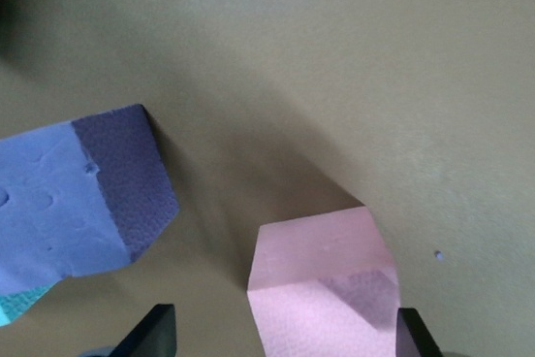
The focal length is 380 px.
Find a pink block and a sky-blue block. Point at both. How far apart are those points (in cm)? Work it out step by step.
Pink block: pixel (323, 292), depth: about 14.6 cm
Sky-blue block: pixel (86, 199), depth: about 14.0 cm
Offset in the image plane: about 9.6 cm
Depth offset = 14.6 - 14.0 = 0.6 cm
Total distance = sqrt(offset in the image plane^2 + depth offset^2) = sqrt(9.6^2 + 0.6^2) = 9.6 cm
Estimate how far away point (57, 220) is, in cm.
14.2
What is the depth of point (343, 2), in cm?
17.3
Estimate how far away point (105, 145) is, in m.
0.148
